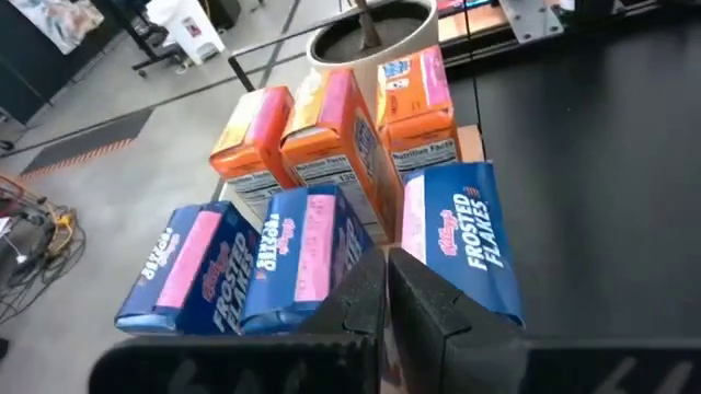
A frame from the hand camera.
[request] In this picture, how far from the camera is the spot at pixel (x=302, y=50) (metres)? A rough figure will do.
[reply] 2.9m
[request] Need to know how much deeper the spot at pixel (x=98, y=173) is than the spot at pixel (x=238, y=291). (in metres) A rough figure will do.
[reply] 2.6m
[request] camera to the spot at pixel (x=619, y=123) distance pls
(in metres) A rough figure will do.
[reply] 0.3m
